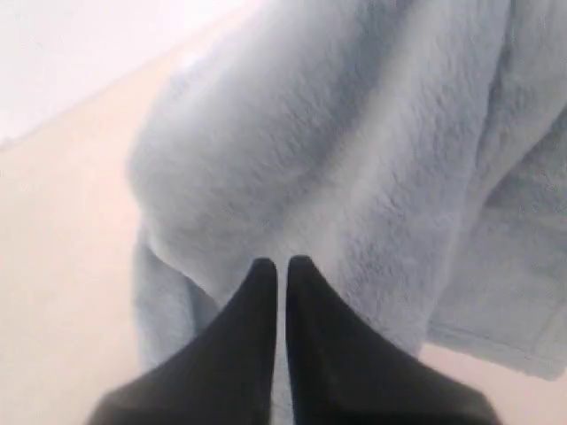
farther from camera: the surface at x=64, y=393 or the surface at x=370, y=349?
the surface at x=64, y=393
Depth to the surface at x=110, y=258, please. Give it in millimetres.
~385 millimetres
Find the depth of the surface at x=38, y=302. Give it in millimetres.
~355 millimetres
is the surface at x=81, y=189 further away than 720 millimetres from cam
(Y/N)
N
How far is it from the surface at x=110, y=258 over to the surface at x=81, y=189? Give it in millimetres.
~97 millimetres
